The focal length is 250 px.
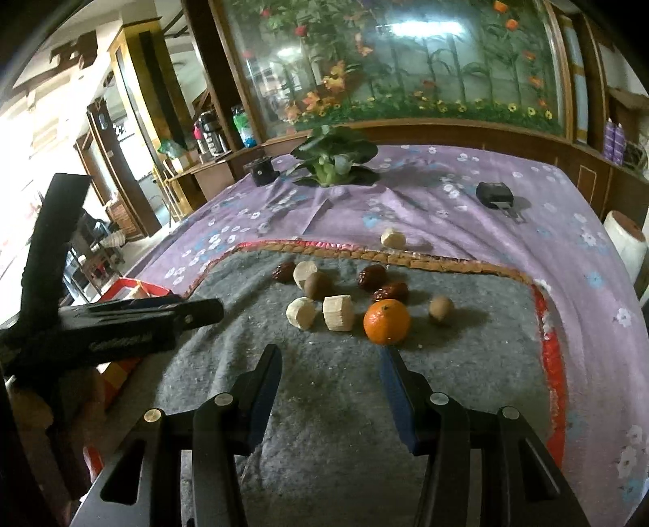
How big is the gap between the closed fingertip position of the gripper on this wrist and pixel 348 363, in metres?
0.06

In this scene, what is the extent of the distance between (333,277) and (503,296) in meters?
0.17

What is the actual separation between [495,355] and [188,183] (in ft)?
7.92

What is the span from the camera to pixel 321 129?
1.297ft

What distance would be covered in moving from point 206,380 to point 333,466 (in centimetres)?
13.3

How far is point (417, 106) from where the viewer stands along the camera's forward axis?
949 mm

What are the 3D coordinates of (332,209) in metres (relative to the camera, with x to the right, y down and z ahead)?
(0.008, -0.121, 0.372)

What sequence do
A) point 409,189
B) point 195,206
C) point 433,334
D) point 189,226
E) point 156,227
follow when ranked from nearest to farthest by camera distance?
point 433,334
point 409,189
point 189,226
point 195,206
point 156,227

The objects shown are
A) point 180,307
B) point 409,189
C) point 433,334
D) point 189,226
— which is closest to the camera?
point 180,307

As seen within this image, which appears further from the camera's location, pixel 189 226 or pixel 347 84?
pixel 347 84

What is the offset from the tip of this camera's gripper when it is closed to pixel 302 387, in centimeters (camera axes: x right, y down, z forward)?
(-1.9, 3.8, 4.7)

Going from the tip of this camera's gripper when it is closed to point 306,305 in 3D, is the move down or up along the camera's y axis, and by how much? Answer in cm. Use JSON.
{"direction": "up", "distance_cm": 2.2}

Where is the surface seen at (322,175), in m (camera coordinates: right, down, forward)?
(-0.009, -0.203, 0.419)

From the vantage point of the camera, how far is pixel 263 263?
11.89 inches

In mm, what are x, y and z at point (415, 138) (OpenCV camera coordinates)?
(441, -749, 1036)

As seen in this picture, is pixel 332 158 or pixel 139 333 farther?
pixel 332 158

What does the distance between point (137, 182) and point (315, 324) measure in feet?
13.42

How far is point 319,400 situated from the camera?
6.54 inches

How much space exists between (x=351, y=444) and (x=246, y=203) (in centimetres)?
49.8

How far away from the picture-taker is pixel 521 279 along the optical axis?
175mm

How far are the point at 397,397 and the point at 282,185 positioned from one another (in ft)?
1.73

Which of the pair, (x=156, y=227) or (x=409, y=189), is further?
(x=156, y=227)

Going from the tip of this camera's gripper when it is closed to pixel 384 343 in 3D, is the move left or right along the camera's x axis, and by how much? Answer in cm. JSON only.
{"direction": "right", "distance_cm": 4.1}

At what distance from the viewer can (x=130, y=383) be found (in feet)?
0.67

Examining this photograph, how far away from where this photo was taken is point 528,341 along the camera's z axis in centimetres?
14.5

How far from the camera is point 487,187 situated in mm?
285

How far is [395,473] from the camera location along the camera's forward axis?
0.382 ft
